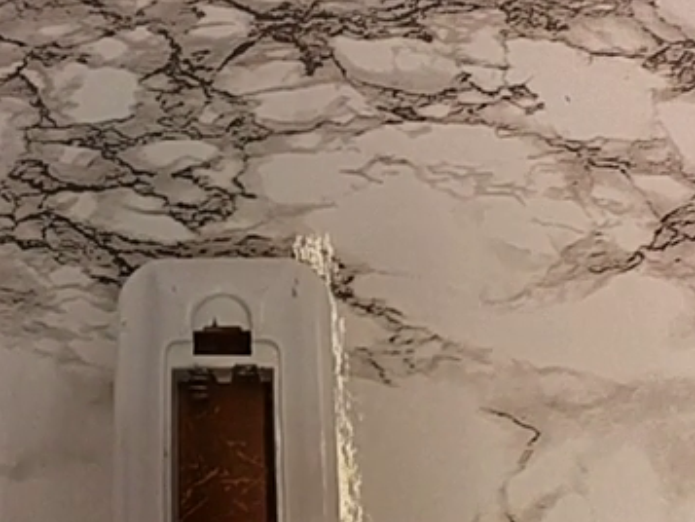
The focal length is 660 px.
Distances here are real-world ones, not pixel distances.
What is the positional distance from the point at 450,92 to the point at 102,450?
0.471 ft

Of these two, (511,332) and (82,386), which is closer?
(82,386)

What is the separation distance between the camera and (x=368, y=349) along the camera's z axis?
16.3 centimetres

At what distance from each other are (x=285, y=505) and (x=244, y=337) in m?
0.04

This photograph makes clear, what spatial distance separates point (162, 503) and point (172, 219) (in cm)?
7.6

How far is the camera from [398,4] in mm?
211

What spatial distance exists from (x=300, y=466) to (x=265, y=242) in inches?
2.48

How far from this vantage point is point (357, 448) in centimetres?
15.3

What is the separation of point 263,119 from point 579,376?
11.3cm

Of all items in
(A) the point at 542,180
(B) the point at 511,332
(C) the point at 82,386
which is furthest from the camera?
(A) the point at 542,180

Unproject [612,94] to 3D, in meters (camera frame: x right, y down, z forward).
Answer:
(0.092, -0.058, 0.211)

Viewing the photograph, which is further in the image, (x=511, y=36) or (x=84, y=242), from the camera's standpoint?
(x=511, y=36)

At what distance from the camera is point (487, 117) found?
19.7 centimetres

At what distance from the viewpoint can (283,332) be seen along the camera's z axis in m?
0.14

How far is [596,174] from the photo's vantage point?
196mm

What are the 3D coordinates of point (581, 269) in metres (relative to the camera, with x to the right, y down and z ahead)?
(0.067, 0.002, 0.182)

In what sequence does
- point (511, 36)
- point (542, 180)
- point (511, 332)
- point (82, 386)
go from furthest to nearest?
point (511, 36), point (542, 180), point (511, 332), point (82, 386)

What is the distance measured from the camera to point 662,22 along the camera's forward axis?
9.18 inches

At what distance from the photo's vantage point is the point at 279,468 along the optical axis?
0.13 metres

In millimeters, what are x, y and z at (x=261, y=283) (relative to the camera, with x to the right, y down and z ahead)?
(-19, 5, 144)

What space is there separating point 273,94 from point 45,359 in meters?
0.10

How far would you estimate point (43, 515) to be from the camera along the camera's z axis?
0.14 m

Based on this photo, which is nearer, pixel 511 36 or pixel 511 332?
pixel 511 332
